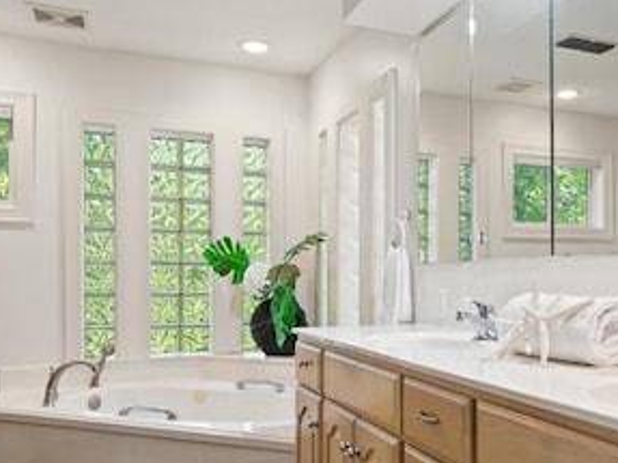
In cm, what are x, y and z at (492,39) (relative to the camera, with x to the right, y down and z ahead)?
(64, -66, 226)

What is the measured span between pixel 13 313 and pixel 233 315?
1200 mm

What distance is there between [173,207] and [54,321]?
94 centimetres

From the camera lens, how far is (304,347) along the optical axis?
2.30 metres

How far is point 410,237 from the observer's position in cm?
283

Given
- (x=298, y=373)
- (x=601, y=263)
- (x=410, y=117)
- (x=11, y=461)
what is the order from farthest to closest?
(x=11, y=461) > (x=410, y=117) > (x=298, y=373) > (x=601, y=263)

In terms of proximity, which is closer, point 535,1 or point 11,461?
point 535,1

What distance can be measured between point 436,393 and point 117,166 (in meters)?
3.27

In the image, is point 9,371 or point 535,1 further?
point 9,371

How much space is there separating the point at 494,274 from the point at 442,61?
35.7 inches

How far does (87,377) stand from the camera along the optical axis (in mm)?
3994

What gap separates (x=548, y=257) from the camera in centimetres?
192

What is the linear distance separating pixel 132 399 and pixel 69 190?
49.5 inches

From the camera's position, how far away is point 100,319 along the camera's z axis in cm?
416

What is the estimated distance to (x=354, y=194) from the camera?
146 inches

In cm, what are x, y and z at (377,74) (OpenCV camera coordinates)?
(35, -76, 324)

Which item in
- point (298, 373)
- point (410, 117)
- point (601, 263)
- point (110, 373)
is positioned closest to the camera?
point (601, 263)

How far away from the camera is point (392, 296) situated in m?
2.73

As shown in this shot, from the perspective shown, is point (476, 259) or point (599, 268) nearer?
point (599, 268)

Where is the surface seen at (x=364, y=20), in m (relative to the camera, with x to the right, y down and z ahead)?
(0.24, -0.83, 2.67)

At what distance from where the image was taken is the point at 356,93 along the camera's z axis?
11.6 feet

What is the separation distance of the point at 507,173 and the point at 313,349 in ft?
2.91

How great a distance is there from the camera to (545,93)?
1.97 meters
